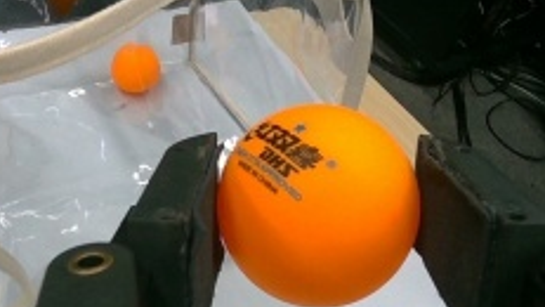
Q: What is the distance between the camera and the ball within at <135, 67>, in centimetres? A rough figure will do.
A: About 42 centimetres.
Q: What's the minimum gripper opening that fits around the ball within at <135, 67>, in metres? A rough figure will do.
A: I'd put it at 0.04 metres.
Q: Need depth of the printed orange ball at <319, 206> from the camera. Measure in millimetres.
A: 72 millimetres from the camera.
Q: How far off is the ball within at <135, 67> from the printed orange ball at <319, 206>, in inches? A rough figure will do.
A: Roughly 15 inches.
